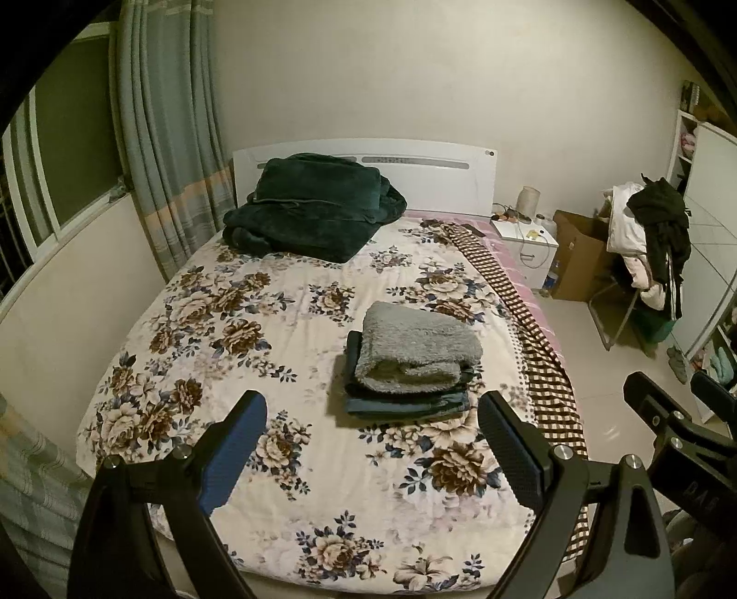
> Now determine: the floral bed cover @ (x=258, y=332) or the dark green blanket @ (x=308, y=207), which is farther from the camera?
The dark green blanket
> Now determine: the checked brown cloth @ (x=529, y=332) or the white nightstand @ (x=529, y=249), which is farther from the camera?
The white nightstand
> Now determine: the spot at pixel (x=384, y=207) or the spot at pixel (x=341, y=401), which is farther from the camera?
The spot at pixel (x=384, y=207)
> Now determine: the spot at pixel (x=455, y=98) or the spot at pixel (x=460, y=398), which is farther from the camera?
The spot at pixel (x=455, y=98)
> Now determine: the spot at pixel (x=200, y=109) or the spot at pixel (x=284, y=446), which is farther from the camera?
The spot at pixel (x=200, y=109)
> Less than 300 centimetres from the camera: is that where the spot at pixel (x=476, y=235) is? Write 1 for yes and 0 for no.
1
